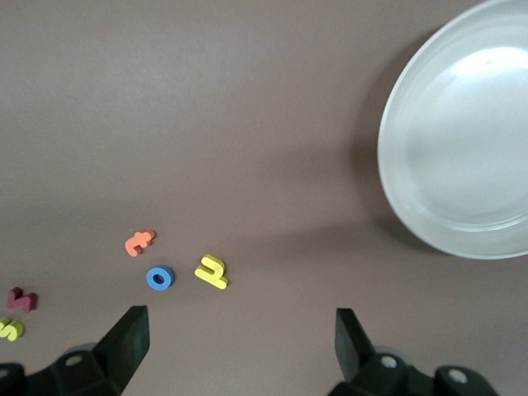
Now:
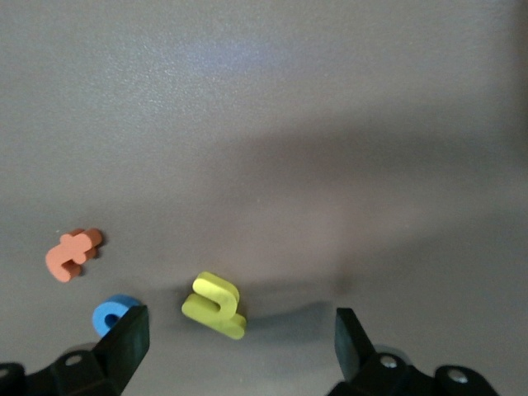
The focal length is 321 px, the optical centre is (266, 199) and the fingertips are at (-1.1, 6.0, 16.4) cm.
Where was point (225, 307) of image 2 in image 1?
[217, 272]
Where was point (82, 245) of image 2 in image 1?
[145, 238]
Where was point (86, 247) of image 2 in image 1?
[147, 238]
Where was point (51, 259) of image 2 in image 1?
[128, 244]
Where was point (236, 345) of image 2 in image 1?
[222, 291]
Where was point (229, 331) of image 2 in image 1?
[218, 284]
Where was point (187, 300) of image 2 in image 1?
[197, 268]
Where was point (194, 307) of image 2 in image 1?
[201, 272]
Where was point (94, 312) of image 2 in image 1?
[147, 273]
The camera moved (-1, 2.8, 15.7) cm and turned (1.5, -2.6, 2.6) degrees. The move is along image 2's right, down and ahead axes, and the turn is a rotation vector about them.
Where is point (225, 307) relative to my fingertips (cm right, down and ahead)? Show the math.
Same point in image 1: (217, 272)
Lens distortion: small
Corrected for the turn = (217, 272) rotated by (-1.5, 2.6, -2.6) degrees = (235, 282)
Shift in y = 282 − 307 = -25 px
Pixels from centre = 282 − 199 = 83 px
Depth = (focal length × move down − pixels from centre × move ahead) / shift = (321 × 2.8 − 83 × 15.7) / (-25) = (898.8 − 1303.1) / (-25) = -404.3 / (-25) = 16.2 cm
Right of the camera = (x − centre x) × depth / focal length = (225 − 266) × 16.2 / 321 = -2.1 cm
Down from the camera = (y − centre y) × depth / focal length = (307 − 199) × 16.2 / 321 = 5.5 cm
From the fingertips = (right, down, depth) − fingertips = (-2.1, 5.5, 16.2) − (-1.1, 6.0, 16.4) = (-1.0, -0.5, -0.2) cm
Between the fingers? yes
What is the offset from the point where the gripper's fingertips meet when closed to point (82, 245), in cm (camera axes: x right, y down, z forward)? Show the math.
Same point in image 1: (145, 238)
Lens distortion: small
Corrected for the turn = (145, 238) rotated by (-1.5, 2.6, -2.6) degrees = (163, 251)
Shift in x = 163 − 82 = 81 px
Pixels from centre = 163 − 266 = -103 px
Depth = (focal length × move right − pixels from centre × move ahead) / shift = (321 × (-1) − (-103) × 15.7) / 81 = (-321 − (-1617.1)) / 81 = 1296.1 / 81 = 16.0 cm
Right of the camera = (x − centre x) × depth / focal length = (82 − 266) × 16.0 / 321 = -9.2 cm
Down from the camera = (y − centre y) × depth / focal length = (245 − 199) × 16.0 / 321 = 2.3 cm
From the fingertips = (right, down, depth) − fingertips = (-9.2, 2.3, 16.0) − (-1.1, 6.0, 16.4) = (-8.1, -3.7, -0.4) cm
Between the fingers? no
